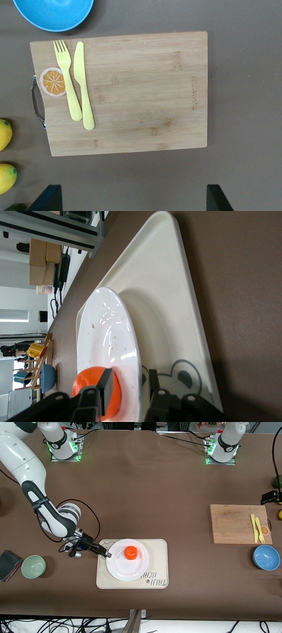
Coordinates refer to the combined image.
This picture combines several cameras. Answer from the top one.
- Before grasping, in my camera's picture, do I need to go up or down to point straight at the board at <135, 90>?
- The answer is up.
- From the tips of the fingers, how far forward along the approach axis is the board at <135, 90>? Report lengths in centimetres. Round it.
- Something like 32 centimeters.
